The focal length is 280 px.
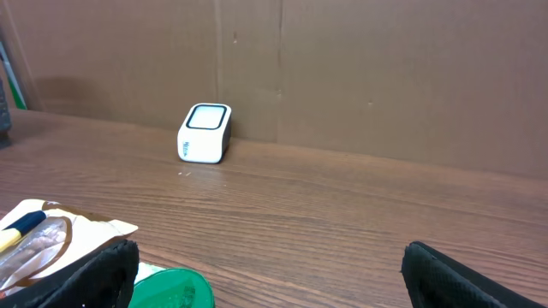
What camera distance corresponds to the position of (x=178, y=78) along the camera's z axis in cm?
66.8

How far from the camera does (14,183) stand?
1.527 ft

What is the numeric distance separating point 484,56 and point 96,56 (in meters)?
0.862

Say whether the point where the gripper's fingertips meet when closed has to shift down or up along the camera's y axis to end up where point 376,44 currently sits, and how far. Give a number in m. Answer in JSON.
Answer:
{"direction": "up", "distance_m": 0.237}

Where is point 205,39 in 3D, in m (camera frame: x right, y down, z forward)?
(-0.147, -0.250, 0.611)

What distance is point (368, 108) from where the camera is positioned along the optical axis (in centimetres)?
56.9

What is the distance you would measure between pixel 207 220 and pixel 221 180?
10.9cm

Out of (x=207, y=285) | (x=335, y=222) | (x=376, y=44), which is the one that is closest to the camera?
(x=207, y=285)

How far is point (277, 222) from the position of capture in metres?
0.396

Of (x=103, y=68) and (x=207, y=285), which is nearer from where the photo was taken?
(x=207, y=285)

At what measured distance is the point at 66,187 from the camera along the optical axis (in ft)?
1.506

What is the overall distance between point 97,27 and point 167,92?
23.4cm

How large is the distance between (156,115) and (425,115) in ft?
2.089

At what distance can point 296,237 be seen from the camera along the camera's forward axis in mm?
368

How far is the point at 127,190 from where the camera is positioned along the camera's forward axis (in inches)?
17.96

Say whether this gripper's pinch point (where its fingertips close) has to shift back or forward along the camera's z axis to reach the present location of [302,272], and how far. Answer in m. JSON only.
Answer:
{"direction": "forward", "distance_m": 0.222}

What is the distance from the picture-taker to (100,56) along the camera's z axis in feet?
2.332

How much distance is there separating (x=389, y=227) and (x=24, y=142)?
0.769m

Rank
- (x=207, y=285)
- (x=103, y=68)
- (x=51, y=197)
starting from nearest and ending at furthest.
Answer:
1. (x=207, y=285)
2. (x=51, y=197)
3. (x=103, y=68)

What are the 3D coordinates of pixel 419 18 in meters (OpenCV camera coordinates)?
(0.261, -0.236, 0.483)

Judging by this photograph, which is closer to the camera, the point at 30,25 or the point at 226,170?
the point at 226,170

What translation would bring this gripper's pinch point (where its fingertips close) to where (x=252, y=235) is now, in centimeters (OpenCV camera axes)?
(-2.5, 7.5, 27.4)

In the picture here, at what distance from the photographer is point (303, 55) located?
1.849ft

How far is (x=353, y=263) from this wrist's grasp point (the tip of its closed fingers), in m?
0.273

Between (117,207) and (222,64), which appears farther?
(222,64)

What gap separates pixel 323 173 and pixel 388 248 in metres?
0.201

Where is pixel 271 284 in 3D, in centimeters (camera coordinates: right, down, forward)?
(0.0, 14.3, 30.0)
